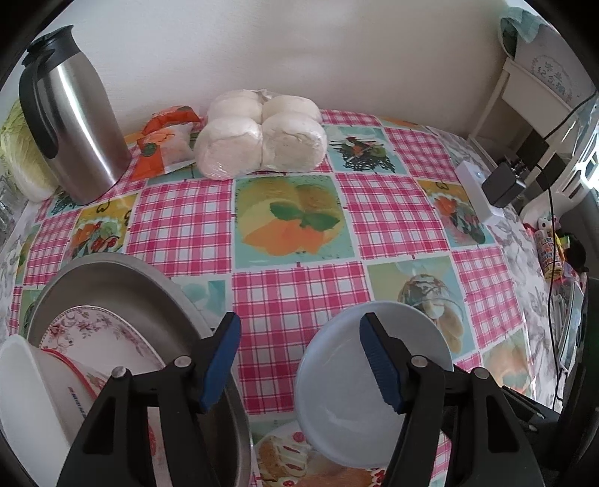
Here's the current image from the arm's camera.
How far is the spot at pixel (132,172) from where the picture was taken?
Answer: 0.26 meters
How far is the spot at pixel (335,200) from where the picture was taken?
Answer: 0.25 meters
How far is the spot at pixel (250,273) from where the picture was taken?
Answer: 0.20 meters
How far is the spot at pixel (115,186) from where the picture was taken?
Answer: 0.24 meters
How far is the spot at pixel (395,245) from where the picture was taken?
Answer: 0.23 meters
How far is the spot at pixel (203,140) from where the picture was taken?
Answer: 0.20 meters
